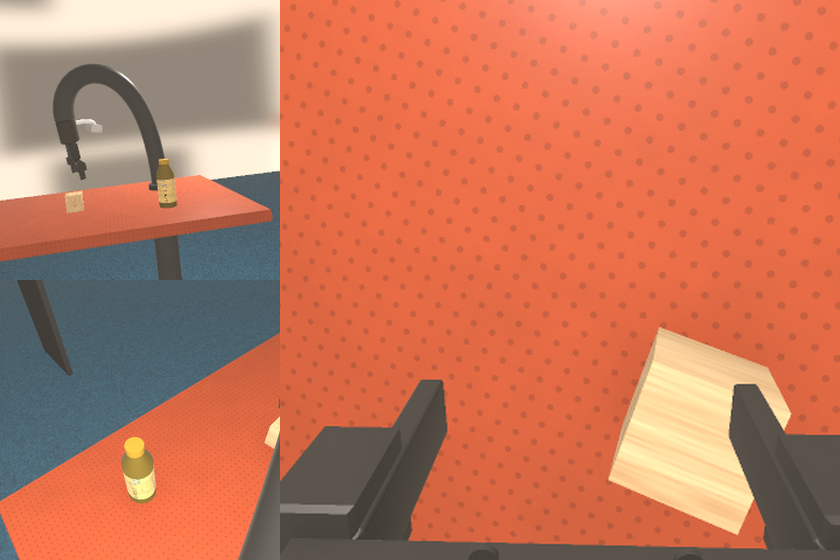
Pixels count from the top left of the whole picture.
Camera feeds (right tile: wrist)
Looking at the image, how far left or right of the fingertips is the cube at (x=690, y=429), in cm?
4 right

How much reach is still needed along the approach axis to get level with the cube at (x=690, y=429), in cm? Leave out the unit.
4

